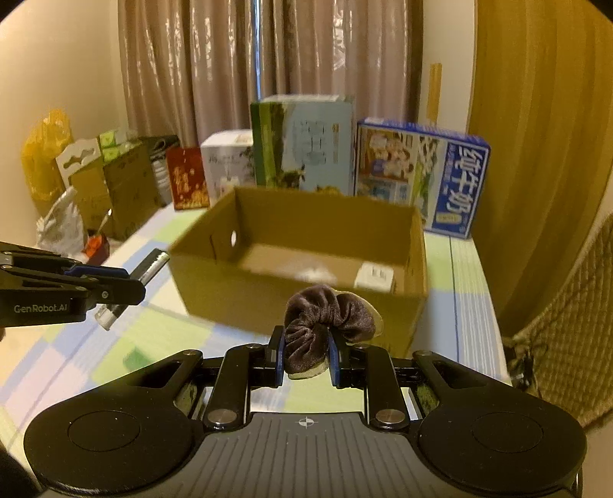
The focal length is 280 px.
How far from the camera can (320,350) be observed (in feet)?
0.406

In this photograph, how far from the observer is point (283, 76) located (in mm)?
1241

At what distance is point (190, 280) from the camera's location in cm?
37.5

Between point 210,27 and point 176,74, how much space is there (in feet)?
1.133

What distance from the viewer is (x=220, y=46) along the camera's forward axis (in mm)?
1186

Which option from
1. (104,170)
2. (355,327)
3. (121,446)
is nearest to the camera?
(121,446)

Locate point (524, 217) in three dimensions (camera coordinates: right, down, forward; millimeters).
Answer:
(594, -129, 608)

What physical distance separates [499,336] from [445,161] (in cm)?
35.3

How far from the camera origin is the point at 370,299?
0.302 meters

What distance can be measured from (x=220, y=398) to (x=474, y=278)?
0.555m

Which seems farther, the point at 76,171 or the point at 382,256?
the point at 76,171

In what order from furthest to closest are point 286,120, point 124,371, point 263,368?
point 286,120
point 124,371
point 263,368

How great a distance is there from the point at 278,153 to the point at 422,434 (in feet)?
1.919

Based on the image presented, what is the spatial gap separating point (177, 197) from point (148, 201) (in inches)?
33.58

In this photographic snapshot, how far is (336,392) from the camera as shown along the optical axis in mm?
340

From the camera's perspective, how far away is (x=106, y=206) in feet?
3.462

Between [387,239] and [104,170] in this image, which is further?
[104,170]

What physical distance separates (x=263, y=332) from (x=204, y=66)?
1.568 metres

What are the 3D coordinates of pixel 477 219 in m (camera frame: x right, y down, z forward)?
(0.451, -0.121, 0.653)

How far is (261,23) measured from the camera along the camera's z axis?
1.038 m

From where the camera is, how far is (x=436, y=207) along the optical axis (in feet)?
1.883

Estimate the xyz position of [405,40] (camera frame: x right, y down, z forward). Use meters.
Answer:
(0.468, -1.058, 0.985)

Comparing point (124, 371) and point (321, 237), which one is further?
point (321, 237)
